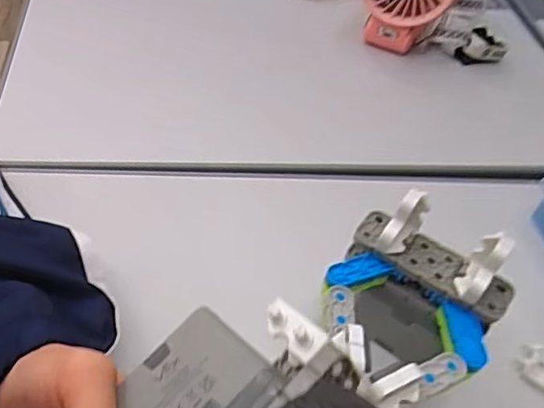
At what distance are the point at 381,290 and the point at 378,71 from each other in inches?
12.43

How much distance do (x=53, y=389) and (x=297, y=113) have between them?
509 mm

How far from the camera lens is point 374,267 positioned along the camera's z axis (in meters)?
0.311

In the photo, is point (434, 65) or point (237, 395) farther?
point (434, 65)

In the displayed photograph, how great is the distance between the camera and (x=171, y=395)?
20.5 cm

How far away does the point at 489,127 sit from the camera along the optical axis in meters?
0.615

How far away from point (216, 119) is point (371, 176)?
328mm

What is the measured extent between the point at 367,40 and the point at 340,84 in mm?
70

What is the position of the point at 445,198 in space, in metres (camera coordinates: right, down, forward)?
(0.121, -0.005, 0.457)

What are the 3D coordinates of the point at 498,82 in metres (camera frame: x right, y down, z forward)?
(0.199, -0.113, 0.576)

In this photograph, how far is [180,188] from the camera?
42.3 centimetres

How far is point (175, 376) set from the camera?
0.210 metres

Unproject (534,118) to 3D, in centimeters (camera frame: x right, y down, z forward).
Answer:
(23.8, -8.2, 60.3)

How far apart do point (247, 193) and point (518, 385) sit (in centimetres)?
19.9

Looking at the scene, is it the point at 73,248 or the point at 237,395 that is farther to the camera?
the point at 73,248

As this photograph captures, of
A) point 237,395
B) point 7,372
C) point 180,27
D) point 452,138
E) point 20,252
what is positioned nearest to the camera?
point 237,395

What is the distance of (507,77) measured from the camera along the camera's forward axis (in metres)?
0.572

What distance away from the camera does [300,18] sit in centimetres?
60.2

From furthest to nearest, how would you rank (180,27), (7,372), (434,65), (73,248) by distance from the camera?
(180,27) > (434,65) > (73,248) > (7,372)

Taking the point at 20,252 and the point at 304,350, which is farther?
the point at 20,252

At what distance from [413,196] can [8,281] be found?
0.671 ft

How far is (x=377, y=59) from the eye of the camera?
57.6 cm

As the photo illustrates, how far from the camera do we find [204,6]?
2.233ft
